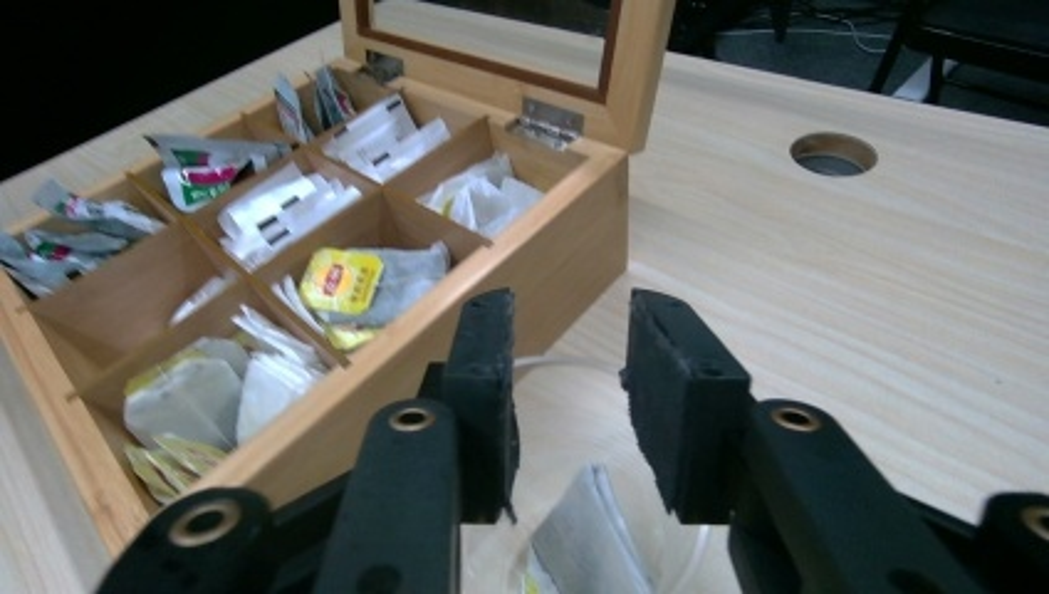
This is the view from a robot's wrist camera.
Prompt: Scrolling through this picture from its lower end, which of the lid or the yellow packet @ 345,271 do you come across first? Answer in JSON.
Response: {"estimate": "the yellow packet"}

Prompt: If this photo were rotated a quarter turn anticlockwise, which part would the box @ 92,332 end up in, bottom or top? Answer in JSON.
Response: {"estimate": "bottom"}

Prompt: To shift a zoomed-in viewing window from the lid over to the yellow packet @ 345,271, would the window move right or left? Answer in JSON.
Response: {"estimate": "left"}

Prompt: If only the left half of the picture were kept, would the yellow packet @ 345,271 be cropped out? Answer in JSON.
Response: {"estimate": "no"}

